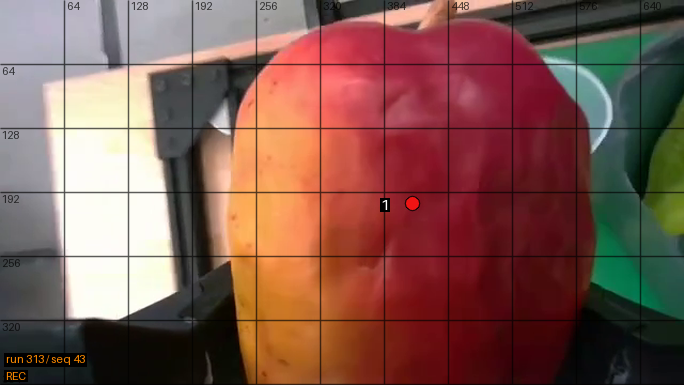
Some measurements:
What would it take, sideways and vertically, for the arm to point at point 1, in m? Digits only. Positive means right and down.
[0.001, -0.035]
